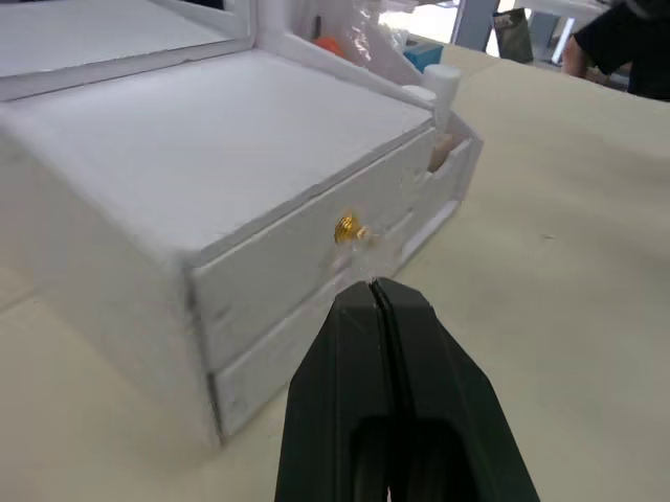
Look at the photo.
### Where along the depth axis is the spot at pixel <77, 115>, counting from the camera? Reply in plain English.
Somewhere near 182 millimeters.

### How far would I have to move to get from the spot at pixel <350, 110> to the spot at pixel <403, 318> in a straight line? Reply in plain English.
About 163 millimeters apart.

### Checking: how far is the spot at pixel <140, 155> from my camera right now? Reply in plain English.
The spot at pixel <140, 155> sits about 163 millimeters away.

### Let me know the depth of the spot at pixel <329, 128>. Reply in plain English.
194 millimeters from the camera.

### Which has the lower depth value, the spot at pixel <259, 114> or the spot at pixel <403, 318>? Reply in plain English.
The spot at pixel <403, 318> is in front.

### How far does the spot at pixel <329, 128> sit from the spot at pixel <179, 120>? Reply in plain English.
About 69 millimeters.

### The spot at pixel <350, 110> — depth? Reply in plain English.
214 millimeters or so.

### Can you tell how far the spot at pixel <179, 120> is from the camera? Reply in plain English.
189 millimeters, roughly.

